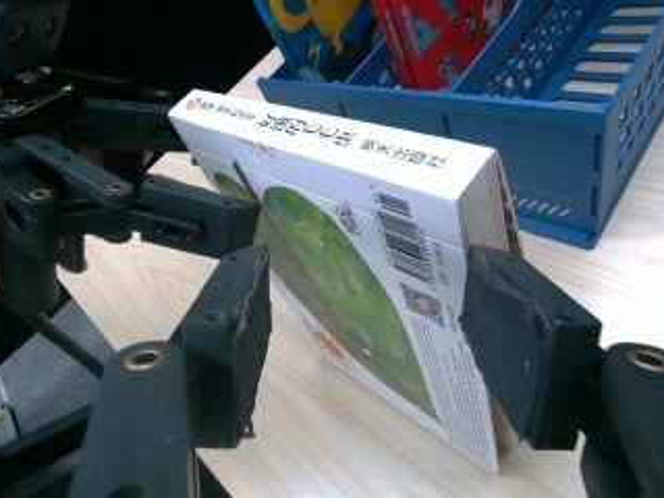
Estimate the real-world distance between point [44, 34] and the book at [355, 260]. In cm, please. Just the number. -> 15.9
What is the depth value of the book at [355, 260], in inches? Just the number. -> 6.0
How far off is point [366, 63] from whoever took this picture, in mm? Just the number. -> 320
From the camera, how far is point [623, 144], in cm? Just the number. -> 24.5
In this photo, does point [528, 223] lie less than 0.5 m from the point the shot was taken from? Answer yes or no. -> yes
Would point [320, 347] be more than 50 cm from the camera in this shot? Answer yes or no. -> no
